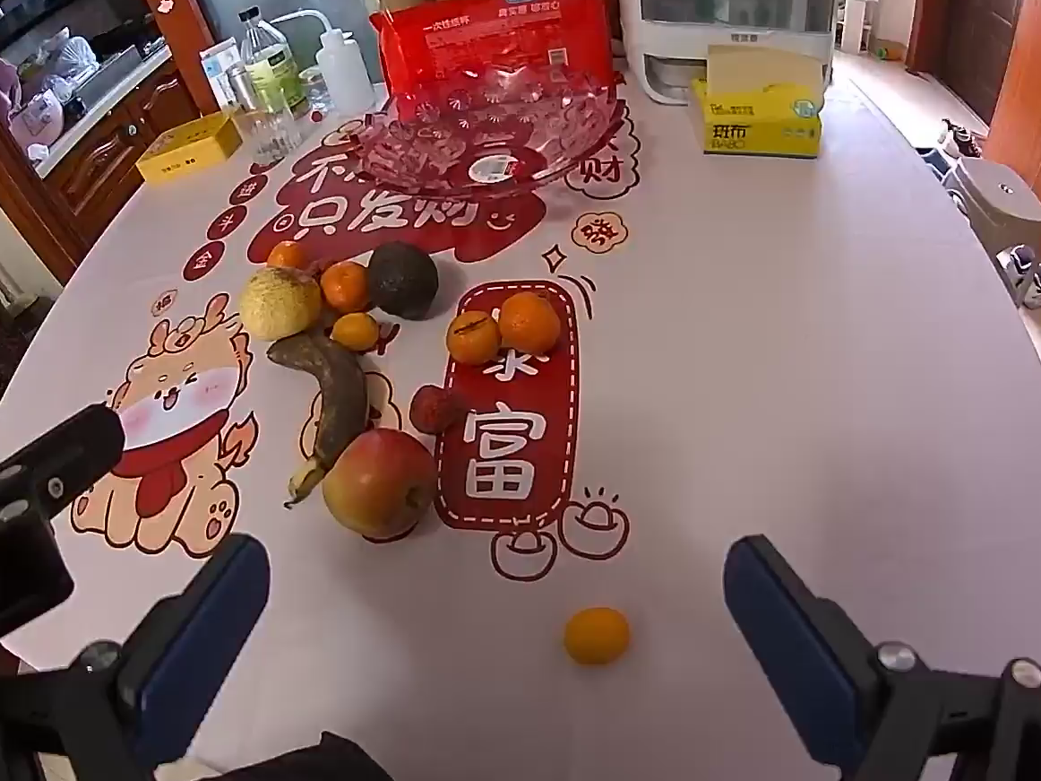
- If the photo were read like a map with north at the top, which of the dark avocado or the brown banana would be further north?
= the dark avocado
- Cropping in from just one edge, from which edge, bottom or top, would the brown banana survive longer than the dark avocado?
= top
